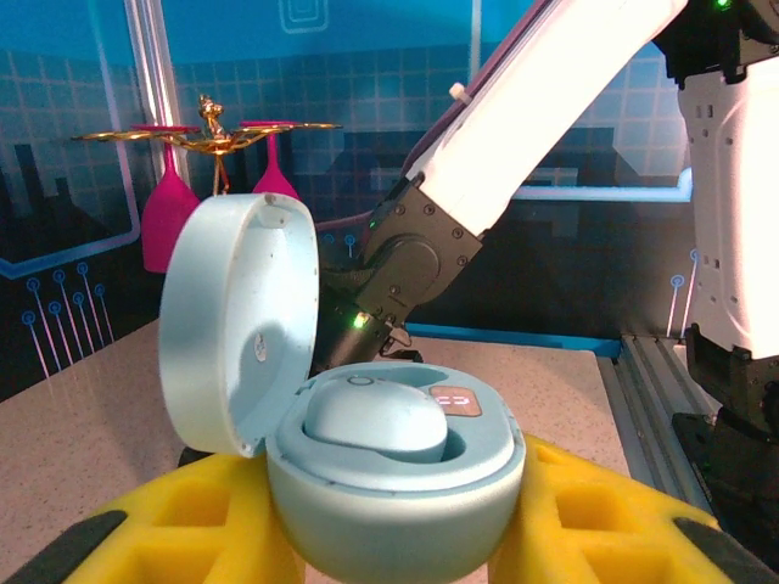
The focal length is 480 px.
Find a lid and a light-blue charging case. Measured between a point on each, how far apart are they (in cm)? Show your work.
Lid: at (239, 307), depth ≈ 7.4 cm
Light-blue charging case: at (369, 516), depth ≈ 5.5 cm
Offset in the image plane ≈ 3.2 cm
Depth offset = 7.4 - 5.5 = 1.9 cm
Total distance = sqrt(offset in the image plane^2 + depth offset^2) = sqrt(3.2^2 + 1.9^2) = 3.7 cm
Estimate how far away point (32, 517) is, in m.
0.395
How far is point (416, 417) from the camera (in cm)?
6.6
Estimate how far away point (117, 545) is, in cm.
5.4
